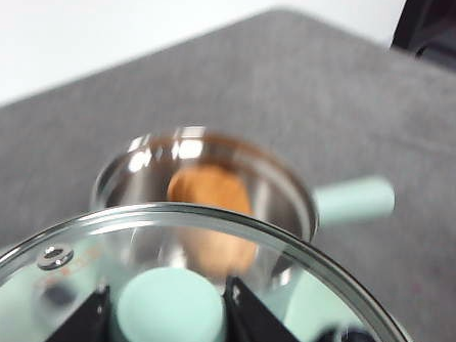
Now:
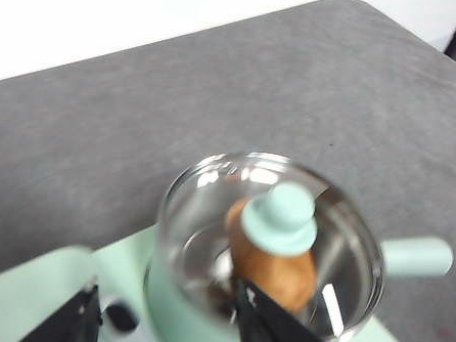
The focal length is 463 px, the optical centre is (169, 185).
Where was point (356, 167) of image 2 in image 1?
[306, 150]
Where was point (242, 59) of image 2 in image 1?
[186, 73]
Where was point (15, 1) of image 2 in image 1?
out of view
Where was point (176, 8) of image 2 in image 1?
[114, 35]
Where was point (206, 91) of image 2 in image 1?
[153, 105]
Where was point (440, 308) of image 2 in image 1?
[406, 264]
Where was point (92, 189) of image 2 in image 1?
[47, 206]
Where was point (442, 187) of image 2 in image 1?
[393, 156]
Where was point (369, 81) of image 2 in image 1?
[310, 74]
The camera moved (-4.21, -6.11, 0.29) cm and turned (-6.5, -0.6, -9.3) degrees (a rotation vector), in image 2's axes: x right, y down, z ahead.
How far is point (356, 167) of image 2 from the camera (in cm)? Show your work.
In image 1: (306, 150)
Lens distortion: small
With the camera's turn undone = (306, 150) rotated by (6.5, 0.6, 9.3) degrees = (321, 120)
Disparity in y = 120 - 167 = -47 px
Pixels from centre = 120 - 185 = -65 px
Depth = (focal length · move down - pixels from centre · move ahead) / disparity = (463 · (-6.11) - (-65) · 0.29) / (-47) = (-2828.93 - (-18.85)) / (-47) = -2810.08 / (-47) = 59.8 cm
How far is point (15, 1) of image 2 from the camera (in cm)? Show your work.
In image 1: out of view, so can't triangulate
Depth ≈ 54.2 cm
